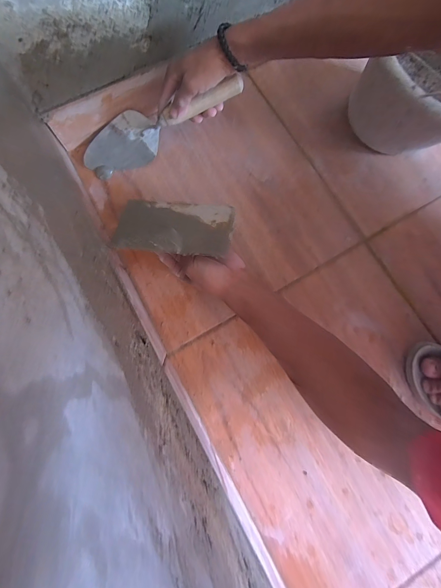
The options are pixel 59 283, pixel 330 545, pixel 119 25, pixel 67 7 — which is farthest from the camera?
pixel 330 545

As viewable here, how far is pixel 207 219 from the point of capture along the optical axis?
1.241ft

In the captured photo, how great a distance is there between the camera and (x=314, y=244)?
0.49 metres

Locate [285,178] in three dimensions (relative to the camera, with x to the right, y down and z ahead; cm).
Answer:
(11.1, -20.8, 48.5)

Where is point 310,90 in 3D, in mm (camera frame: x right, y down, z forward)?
(165, -377, 484)

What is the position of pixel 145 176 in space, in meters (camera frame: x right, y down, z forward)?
(-0.132, -0.209, 0.452)

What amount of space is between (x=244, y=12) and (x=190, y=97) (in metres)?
0.17

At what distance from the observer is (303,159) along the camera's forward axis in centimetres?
49.1

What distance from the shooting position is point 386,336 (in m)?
0.49

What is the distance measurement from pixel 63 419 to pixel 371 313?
49.4cm

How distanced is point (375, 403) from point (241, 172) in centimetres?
37.1

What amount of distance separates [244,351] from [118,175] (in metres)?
0.36

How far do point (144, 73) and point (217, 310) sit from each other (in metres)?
0.38

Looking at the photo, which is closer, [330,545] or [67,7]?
[67,7]

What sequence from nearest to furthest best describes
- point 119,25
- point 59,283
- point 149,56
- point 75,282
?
point 59,283 < point 75,282 < point 119,25 < point 149,56

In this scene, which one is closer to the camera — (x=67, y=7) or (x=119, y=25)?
(x=67, y=7)

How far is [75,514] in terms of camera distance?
0.263 ft

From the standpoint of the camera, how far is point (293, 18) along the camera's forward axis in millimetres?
265

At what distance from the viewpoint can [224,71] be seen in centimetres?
32.5

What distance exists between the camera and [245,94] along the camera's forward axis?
48.3cm

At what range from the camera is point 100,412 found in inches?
4.81

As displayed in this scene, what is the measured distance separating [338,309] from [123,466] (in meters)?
0.43
